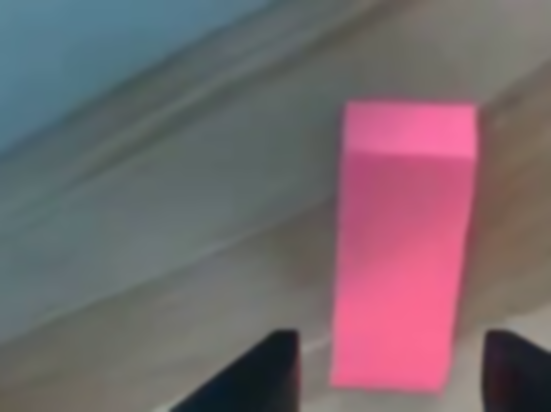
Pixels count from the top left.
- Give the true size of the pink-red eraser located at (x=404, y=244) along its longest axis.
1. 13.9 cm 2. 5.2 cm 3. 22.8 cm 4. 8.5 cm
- 2
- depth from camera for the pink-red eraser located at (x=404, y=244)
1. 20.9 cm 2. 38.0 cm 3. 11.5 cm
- 3
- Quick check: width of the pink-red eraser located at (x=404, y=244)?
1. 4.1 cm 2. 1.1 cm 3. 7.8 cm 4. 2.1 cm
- 4
